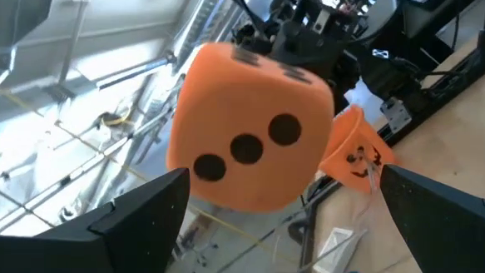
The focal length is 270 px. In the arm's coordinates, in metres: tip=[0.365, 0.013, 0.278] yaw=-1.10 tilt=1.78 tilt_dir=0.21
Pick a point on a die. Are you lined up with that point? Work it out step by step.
Die: pixel (249, 129)
Spot straight below the gripper: below the image
Gap right in the image ≈ 0.004 m
Gap up in the image ≈ 0.024 m
Image right, in the arm's axes = (cos(yaw), sin(yaw)) = (cos(-1.10), sin(-1.10)) = (0.454, -0.891)
Image up, in the arm's axes = (-sin(yaw), cos(yaw)) = (0.891, 0.454)
Move = gap right * image right + gap up * image up = 0.004 * (0.454, -0.891) + 0.024 * (0.891, 0.454) = (0.023, 0.007) m
Goal = tip + move = (0.365, 0.013) + (0.023, 0.007) = (0.388, 0.020) m
Length of the move = sqrt(0.023^2 + 0.007^2) = 0.024 m
Lined up (within 0.02 m)? 0.024 >= 0.02, so no
